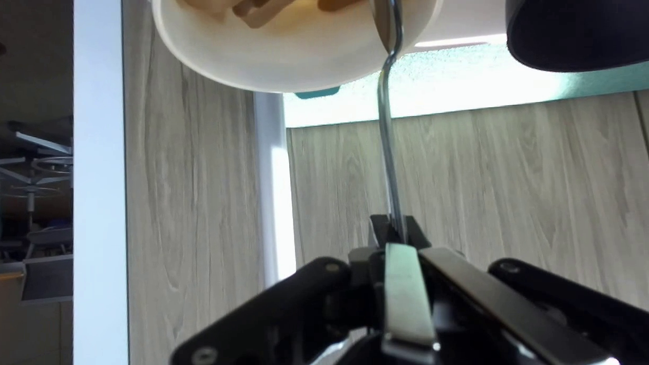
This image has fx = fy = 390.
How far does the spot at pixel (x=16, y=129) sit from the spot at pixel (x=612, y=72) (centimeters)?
Around 351.8cm

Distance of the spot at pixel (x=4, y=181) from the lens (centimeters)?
Around 323.9cm

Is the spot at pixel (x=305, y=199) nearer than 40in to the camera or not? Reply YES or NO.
YES

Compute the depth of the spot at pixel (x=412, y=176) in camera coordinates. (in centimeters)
Around 76.5cm

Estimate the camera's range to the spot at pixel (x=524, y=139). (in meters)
Around 0.764m

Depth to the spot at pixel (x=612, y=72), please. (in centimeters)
Around 66.7cm

